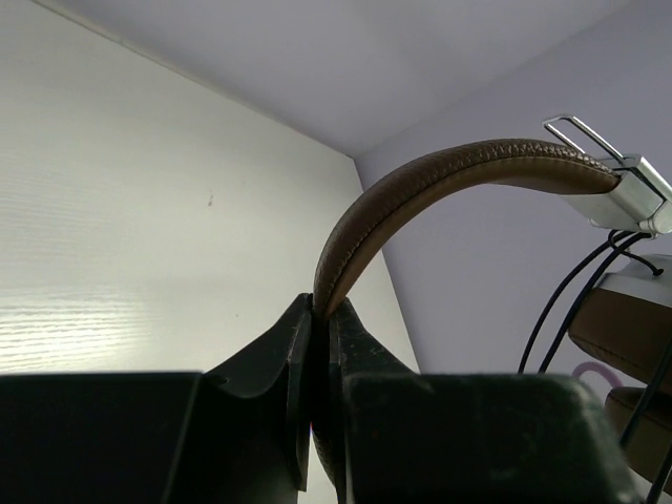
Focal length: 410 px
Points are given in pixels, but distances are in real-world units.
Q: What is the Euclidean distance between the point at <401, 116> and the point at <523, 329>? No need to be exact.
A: Around 474 millimetres.
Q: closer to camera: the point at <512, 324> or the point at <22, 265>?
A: The point at <22, 265>.
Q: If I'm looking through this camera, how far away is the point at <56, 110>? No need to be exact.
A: Around 382 millimetres.
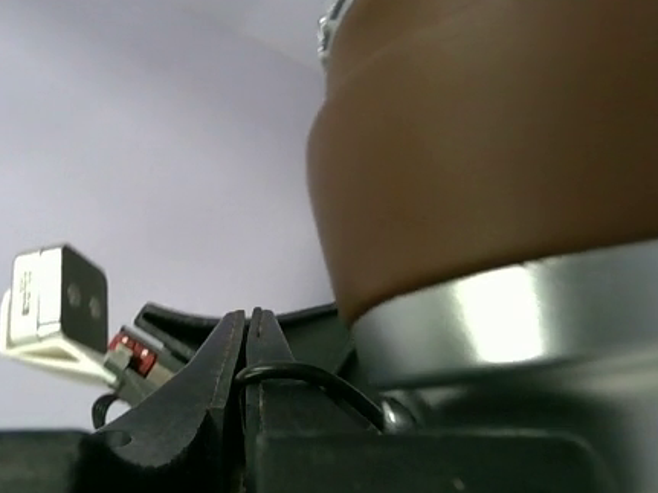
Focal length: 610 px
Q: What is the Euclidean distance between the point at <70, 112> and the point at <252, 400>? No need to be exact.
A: Around 692 millimetres.
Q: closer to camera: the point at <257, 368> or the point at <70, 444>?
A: The point at <70, 444>.
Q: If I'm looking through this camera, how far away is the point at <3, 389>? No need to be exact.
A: Around 594 millimetres.
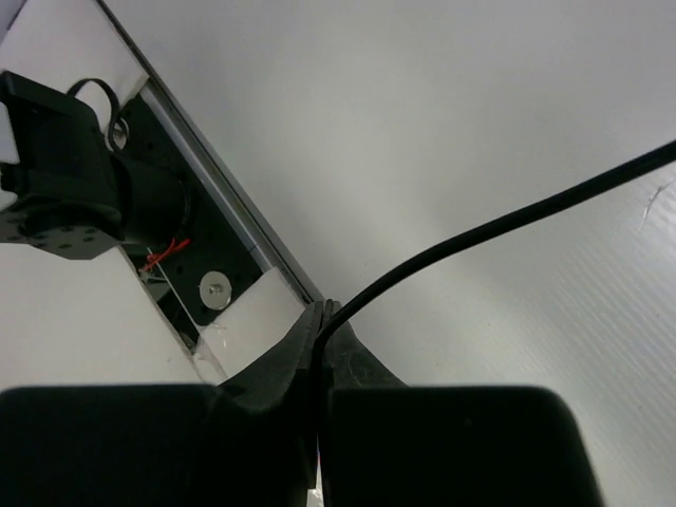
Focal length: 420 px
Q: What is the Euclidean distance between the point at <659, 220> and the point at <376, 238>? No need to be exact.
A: Around 155 millimetres.
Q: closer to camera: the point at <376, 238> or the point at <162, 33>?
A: The point at <376, 238>.
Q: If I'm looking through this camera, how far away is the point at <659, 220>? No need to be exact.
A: Around 214 millimetres.
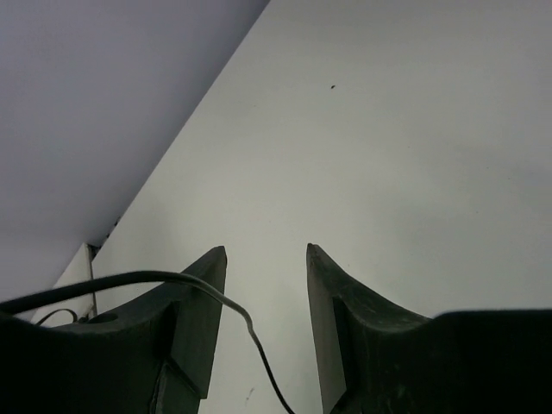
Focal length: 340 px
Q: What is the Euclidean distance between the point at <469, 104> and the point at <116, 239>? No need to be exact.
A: Around 552 millimetres.
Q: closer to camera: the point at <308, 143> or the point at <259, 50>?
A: The point at <308, 143>.
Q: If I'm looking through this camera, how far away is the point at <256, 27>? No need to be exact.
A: Around 541 millimetres.
